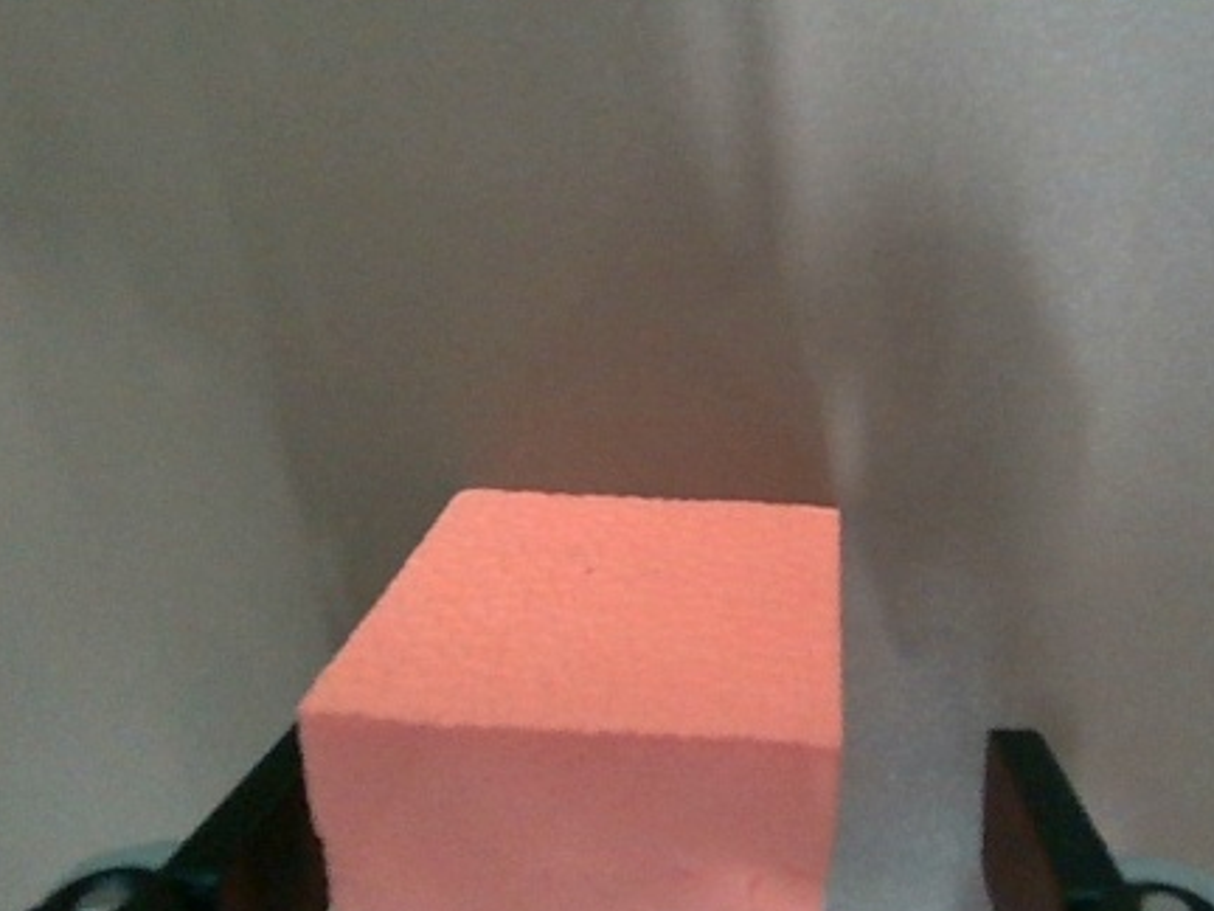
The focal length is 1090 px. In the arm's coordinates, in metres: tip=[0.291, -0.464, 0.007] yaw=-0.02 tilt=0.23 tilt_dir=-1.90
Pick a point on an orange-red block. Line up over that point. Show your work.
Orange-red block: at (571, 740)
Where the gripper would land: (671, 786)
Offset right in the image: about -0.004 m
Offset up in the image: about 0.039 m
Image right, in the arm's axes = (cos(yaw), sin(yaw)) = (cos(-0.02), sin(-0.02)) = (1.000, -0.020)
Image up, in the arm's axes = (-sin(yaw), cos(yaw)) = (0.020, 1.000)
Move = offset right * image right + offset up * image up = -0.004 * (1.000, -0.020) + 0.039 * (0.020, 1.000) = (-0.003, 0.039) m
Goal = tip + move = (0.291, -0.464) + (-0.003, 0.039) = (0.288, -0.425) m
Distance to move = sqrt((-0.003)^2 + 0.039^2) = 0.039 m
Lined up before moving (within 0.02 m)? 0.039 >= 0.02, so no
